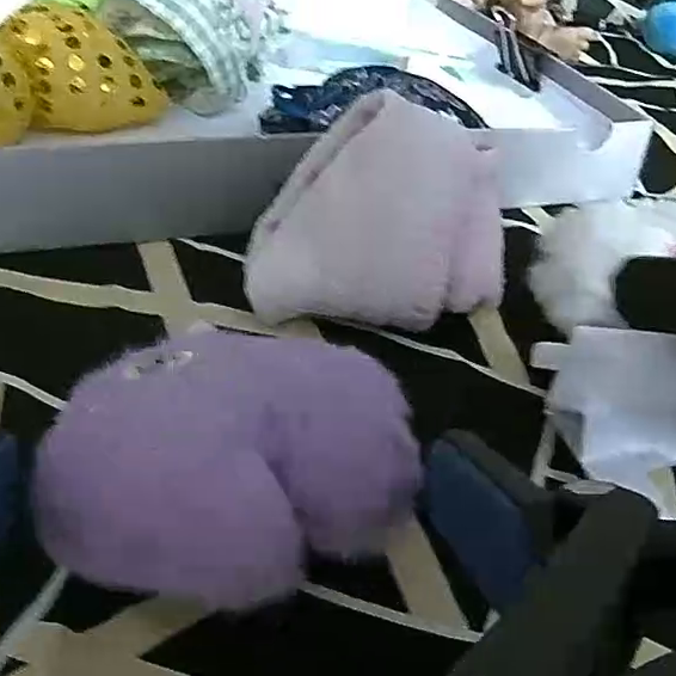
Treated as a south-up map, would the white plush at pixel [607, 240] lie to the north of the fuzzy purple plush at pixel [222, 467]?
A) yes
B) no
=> B
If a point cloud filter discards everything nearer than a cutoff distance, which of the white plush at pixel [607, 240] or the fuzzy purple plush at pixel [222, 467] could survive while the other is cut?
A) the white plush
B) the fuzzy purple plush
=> A
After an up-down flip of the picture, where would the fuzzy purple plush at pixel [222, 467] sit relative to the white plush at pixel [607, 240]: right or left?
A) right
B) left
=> B
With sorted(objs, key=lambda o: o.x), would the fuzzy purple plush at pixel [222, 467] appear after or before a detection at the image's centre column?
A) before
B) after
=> A
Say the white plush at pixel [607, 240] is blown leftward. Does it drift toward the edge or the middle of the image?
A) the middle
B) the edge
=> A
